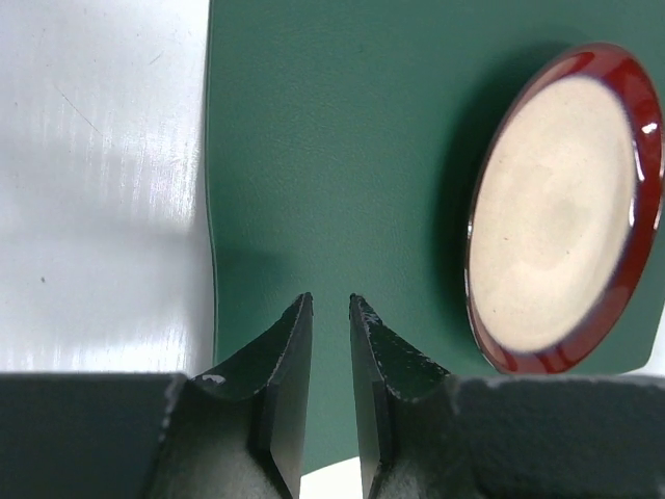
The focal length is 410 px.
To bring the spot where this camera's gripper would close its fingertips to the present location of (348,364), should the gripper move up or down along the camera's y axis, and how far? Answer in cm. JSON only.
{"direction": "down", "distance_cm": 3.5}

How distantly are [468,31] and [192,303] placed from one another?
175 mm

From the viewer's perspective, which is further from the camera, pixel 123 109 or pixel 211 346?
pixel 211 346

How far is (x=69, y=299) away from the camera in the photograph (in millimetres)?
133

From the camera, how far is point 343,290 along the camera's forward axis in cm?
18.6

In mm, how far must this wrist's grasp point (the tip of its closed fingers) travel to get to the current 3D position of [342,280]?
36

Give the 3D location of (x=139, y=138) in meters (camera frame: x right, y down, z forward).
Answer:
(-0.064, -0.039, 0.133)

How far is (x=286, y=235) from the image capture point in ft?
0.55

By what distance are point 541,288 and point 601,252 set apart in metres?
0.07

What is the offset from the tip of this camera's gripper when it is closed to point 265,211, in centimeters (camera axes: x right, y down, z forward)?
(-2.5, -3.5, 1.0)

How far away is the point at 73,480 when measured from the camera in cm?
2.9

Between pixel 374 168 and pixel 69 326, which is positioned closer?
pixel 69 326

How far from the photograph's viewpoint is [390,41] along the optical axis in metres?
0.17

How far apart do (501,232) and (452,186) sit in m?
0.04

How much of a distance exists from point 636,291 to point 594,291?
0.10 meters

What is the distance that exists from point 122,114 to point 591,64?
0.776 feet

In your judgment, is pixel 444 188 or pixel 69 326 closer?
pixel 69 326

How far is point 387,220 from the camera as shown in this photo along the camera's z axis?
190 millimetres

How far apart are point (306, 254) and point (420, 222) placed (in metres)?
0.06

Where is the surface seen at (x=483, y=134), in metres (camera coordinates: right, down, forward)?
(0.077, -0.063, 0.209)

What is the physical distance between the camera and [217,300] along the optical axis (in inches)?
6.21

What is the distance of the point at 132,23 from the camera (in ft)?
0.41

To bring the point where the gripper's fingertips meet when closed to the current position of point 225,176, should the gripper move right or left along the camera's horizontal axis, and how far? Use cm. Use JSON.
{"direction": "left", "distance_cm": 3.8}

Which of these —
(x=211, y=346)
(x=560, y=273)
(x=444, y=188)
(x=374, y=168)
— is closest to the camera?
(x=211, y=346)

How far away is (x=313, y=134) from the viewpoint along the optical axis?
16.4cm

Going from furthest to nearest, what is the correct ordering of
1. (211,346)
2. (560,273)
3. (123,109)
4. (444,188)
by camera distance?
(560,273) > (444,188) > (211,346) > (123,109)

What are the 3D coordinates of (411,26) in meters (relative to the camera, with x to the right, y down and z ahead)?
(0.034, -0.100, 0.176)
